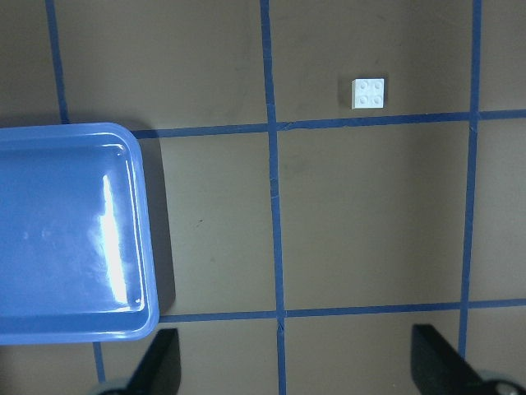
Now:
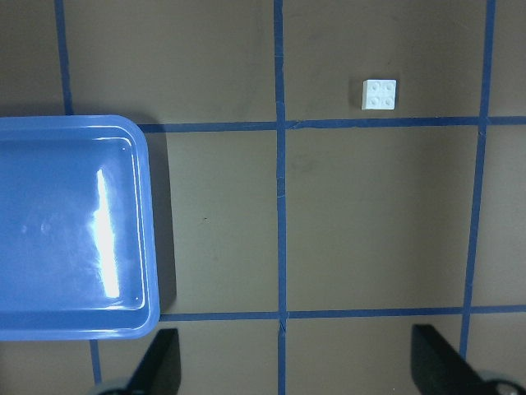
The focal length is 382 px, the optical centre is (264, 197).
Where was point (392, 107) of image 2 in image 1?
[381, 105]
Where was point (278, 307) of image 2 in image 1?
[275, 306]
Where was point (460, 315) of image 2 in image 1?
[458, 310]
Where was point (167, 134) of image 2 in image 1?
[160, 139]
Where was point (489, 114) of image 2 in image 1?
[480, 109]
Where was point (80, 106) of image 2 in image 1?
[76, 115]
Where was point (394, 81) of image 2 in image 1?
[382, 80]
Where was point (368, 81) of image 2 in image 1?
[356, 81]
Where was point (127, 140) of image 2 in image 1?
[122, 146]
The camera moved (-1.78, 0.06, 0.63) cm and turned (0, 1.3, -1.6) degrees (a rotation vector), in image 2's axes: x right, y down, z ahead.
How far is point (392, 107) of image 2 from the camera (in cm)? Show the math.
Match in image 1: (381, 105)
Lens distortion: small
Without the rotation = (381, 105) rotated by (0, -1.3, 1.6) degrees = (374, 109)
Shift in x = 374 − 392 = -18 px
Pixels from centre = 374 − 264 = 110 px
Depth = (focal length × move right − pixels from centre × move ahead) ÷ shift = (382 × (-1.78) − 110 × 0.63) ÷ (-18) = (-679.96 − 69.3) ÷ (-18) = -749.26 ÷ (-18) = 41.6 cm
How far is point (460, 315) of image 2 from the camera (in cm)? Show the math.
Match in image 1: (458, 310)
Lens distortion: small
Without the rotation = (458, 310) rotated by (0, -1.3, 1.6) degrees = (444, 314)
Shift in x = 444 − 460 = -16 px
Pixels from centre = 444 − 264 = 180 px
Depth = (focal length × move right − pixels from centre × move ahead) ÷ shift = (382 × (-1.78) − 180 × 0.63) ÷ (-16) = (-679.96 − 113.4) ÷ (-16) = -793.36 ÷ (-16) = 49.6 cm
